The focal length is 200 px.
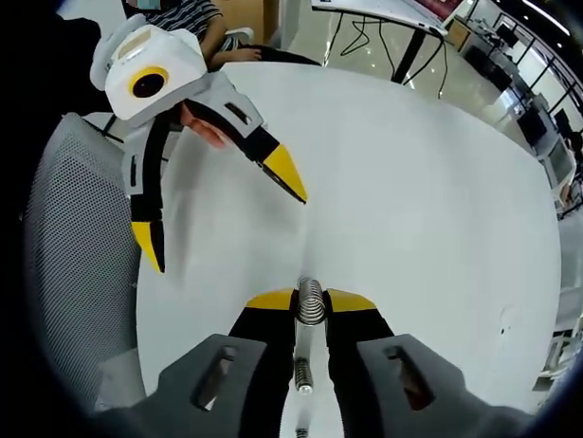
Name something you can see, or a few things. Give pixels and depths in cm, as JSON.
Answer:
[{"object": "spring", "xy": [311, 302], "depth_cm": 10.1}]

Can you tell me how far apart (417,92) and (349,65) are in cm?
142.9

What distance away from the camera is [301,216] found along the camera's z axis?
0.222 metres

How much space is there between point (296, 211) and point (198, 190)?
123mm

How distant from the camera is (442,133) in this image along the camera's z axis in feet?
0.904

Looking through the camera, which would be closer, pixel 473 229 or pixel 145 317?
pixel 145 317

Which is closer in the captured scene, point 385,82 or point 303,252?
point 303,252

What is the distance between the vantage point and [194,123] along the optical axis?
17.2 cm

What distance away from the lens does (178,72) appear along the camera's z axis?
8.7cm

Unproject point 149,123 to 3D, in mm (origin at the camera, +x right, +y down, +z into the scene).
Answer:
(-115, -74, 118)

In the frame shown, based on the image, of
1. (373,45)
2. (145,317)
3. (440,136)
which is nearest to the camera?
(145,317)

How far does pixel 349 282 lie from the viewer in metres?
0.200

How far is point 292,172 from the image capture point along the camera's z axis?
0.499 feet

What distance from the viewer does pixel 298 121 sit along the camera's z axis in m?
0.266

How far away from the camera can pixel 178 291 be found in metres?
0.189

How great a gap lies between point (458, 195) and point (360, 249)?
0.672ft

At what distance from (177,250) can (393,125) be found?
1.178 feet

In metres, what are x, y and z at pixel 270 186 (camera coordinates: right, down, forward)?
(-0.024, -0.038, 0.232)
